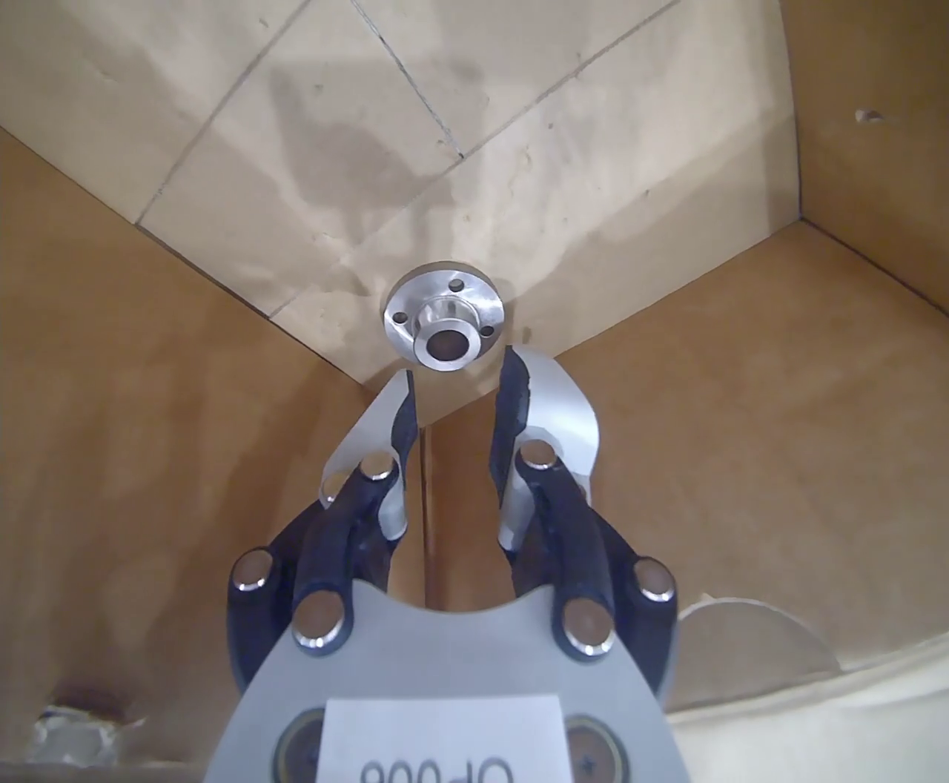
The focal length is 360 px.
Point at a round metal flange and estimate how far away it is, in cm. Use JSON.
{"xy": [442, 316], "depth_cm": 15.4}
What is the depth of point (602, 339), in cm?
18.5
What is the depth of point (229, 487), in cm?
11.8
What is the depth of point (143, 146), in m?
0.114
